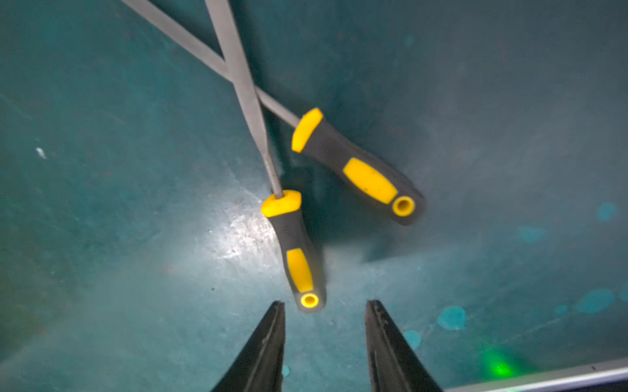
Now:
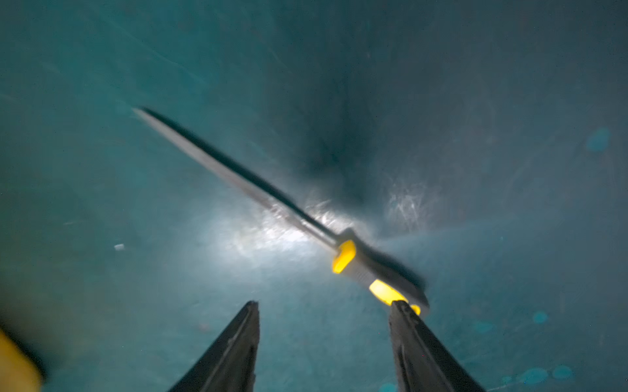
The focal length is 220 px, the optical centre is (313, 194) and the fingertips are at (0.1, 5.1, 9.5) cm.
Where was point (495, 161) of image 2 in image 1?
out of view
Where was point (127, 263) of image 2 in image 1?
[54, 175]
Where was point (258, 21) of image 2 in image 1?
out of view
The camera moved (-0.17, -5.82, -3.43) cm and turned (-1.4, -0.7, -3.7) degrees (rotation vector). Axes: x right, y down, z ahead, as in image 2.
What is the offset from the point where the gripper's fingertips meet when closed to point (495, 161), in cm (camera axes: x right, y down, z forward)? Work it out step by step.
Match in image 1: out of view, so can't triangulate
Depth by eye ≈ 10.7 cm
Right of the camera = (x - centre x) * depth / focal length = (495 - 313) * 10.7 / 220 = 8.9 cm
Down from the camera = (y - centre y) * depth / focal length = (161 - 194) * 10.7 / 220 = -1.6 cm
Offset = (right, down, depth) - fingertips = (8.9, -1.6, 10.7) - (0.1, 5.1, 9.5) = (8.8, -6.7, 1.2) cm
Would the fingertips close on that exact spot? no
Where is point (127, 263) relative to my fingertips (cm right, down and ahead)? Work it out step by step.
Match in image 1: (54, 175)
Lens distortion: small
Corrected for the turn = (54, 175) rotated by (1.4, 0.7, 3.7) degrees = (61, 153)
Disparity in y = 153 - 263 = -110 px
Pixels from centre = 153 - 194 = -41 px
Depth = (focal length * move down - pixels from centre * move ahead) / disparity = (220 * (-5.82) - (-41) * (-3.43)) / (-110) = (-1280.4 - 140.63) / (-110) = -1421.03 / (-110) = 12.9 cm
Right of the camera ≈ -11.0 cm
Down from the camera ≈ 3.8 cm
Offset = (right, down, depth) - fingertips = (-11.0, 3.8, 12.9) - (0.1, 5.1, 9.5) = (-11.1, -1.3, 3.4) cm
Would the fingertips close on that exact spot? no
